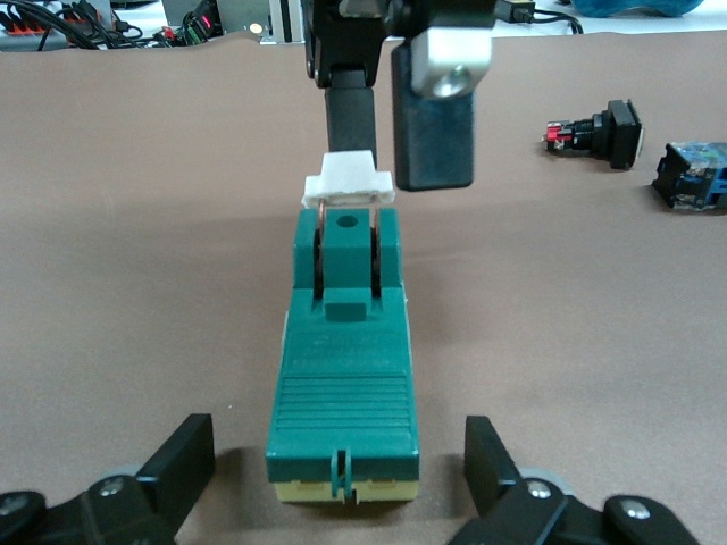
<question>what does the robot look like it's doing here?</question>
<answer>It looks like a robot arm is handling or operating a knife-style electrical switch on the table.</answer>
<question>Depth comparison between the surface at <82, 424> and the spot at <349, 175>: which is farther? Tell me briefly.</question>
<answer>The spot at <349, 175> is further.</answer>
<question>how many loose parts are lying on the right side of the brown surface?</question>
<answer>There are two, a black one with a red bit and a blue and black one.</answer>
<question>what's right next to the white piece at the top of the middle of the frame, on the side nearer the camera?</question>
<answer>The green plastic housing with the ribbed cover is right next to it.</answer>
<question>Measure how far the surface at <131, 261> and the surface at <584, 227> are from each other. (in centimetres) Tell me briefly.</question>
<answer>My estimate is 26.2 cm.</answer>
